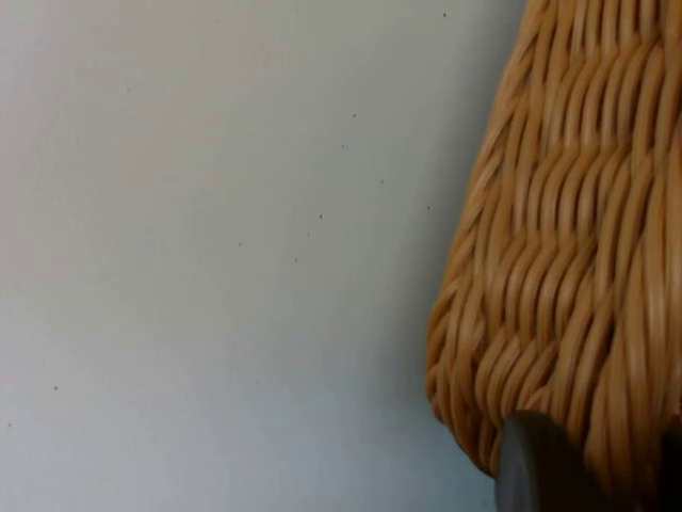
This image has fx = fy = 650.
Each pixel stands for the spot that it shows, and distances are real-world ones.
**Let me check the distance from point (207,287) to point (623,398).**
About 0.132 meters, straight-line.

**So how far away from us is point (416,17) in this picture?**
Looks like 0.251 meters.

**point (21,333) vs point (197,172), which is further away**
The farther one is point (197,172).

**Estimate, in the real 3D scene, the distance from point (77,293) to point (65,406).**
About 0.031 meters apart.

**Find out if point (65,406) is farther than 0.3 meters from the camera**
No.

